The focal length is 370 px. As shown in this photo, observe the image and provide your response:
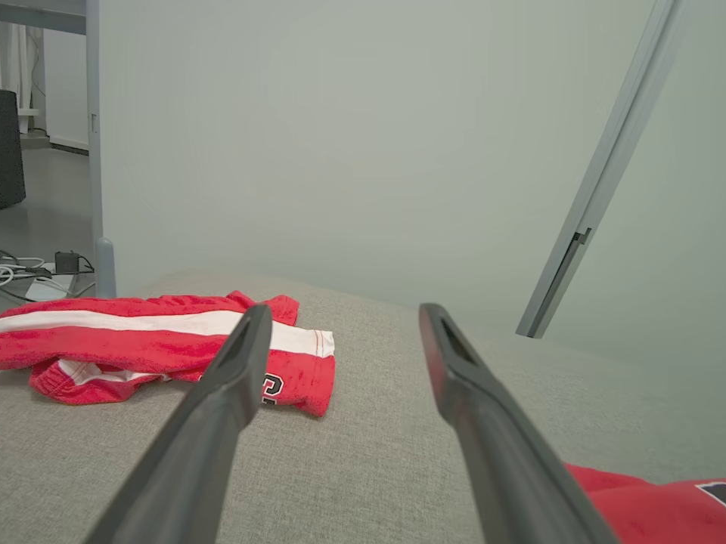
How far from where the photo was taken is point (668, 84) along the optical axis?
2.142ft

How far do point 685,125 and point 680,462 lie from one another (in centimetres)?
63.7

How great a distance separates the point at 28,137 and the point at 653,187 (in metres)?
3.92

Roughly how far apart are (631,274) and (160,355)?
0.87 metres

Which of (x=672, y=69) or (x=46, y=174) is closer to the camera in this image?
(x=672, y=69)

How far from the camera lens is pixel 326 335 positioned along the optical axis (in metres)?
0.36

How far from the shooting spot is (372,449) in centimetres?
26.2

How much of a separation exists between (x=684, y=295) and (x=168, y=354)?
0.96 metres

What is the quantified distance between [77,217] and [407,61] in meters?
1.73

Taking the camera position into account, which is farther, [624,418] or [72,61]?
[72,61]

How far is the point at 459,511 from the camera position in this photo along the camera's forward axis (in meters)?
0.23

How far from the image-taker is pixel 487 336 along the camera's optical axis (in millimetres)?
486

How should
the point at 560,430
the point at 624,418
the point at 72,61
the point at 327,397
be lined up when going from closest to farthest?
the point at 327,397 < the point at 560,430 < the point at 624,418 < the point at 72,61

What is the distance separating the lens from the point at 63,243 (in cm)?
138.7

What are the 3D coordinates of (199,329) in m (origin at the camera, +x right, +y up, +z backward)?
(-0.143, -0.051, -0.316)

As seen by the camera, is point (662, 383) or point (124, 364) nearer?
point (124, 364)

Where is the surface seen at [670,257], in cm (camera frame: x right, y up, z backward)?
(62.1, 3.0, -74.8)

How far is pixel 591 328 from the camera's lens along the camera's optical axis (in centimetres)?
81.8

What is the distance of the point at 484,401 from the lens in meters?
0.07

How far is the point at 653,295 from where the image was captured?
2.547ft

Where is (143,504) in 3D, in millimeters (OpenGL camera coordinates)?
(-32, -34, -51)

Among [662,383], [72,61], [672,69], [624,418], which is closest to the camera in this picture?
[624,418]

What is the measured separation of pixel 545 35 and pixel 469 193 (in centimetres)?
28.6
